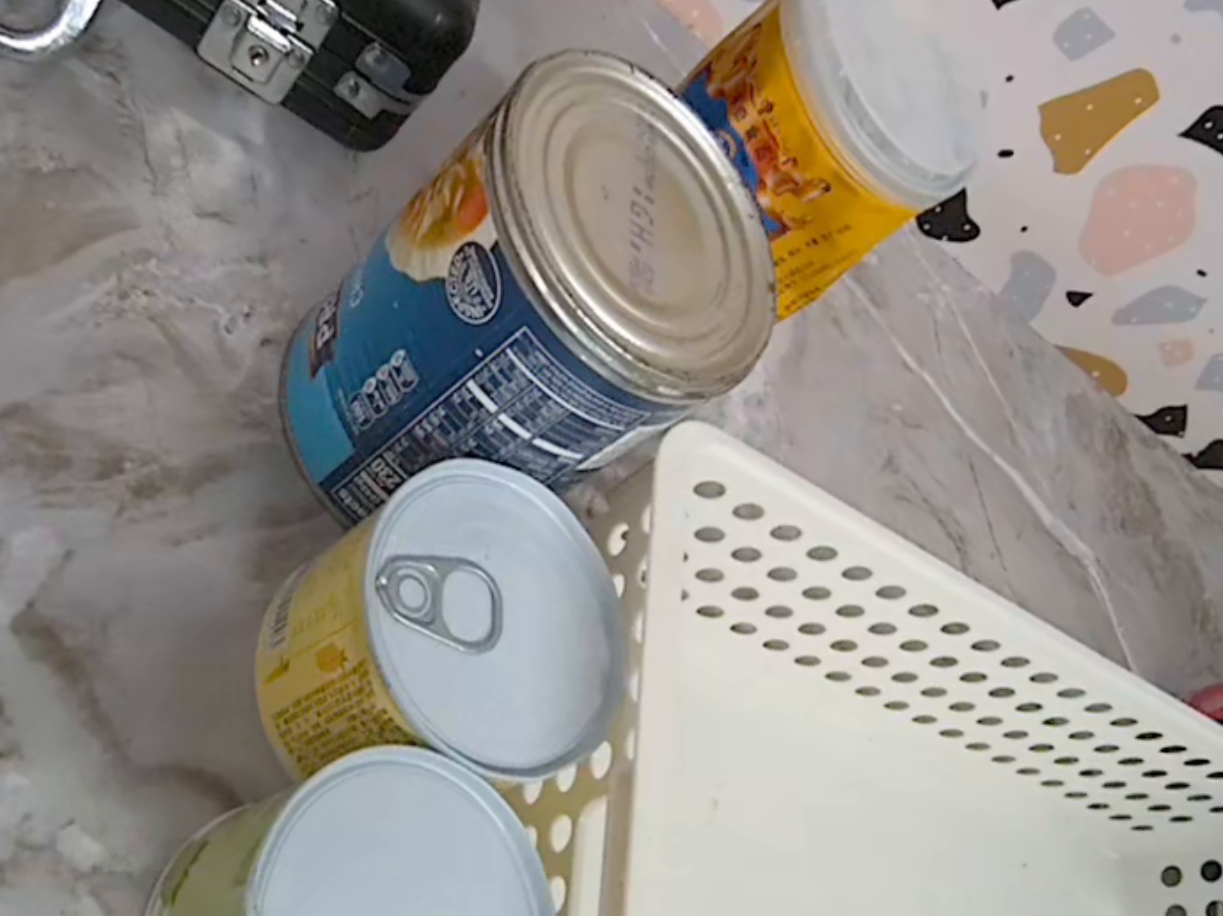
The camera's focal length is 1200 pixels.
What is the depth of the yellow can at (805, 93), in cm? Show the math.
Real size ≈ 6.3 cm
Opposite edges: (749, 17), (903, 225)
Apparent size = √((903 - 749)² + (225 - 17)²) = 259 px
Depth = focal length × real size / apparent size = 1200 × 6.3 / 259 = 29.2 cm
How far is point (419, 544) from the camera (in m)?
0.28
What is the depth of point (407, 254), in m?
0.29
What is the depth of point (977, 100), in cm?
31.7
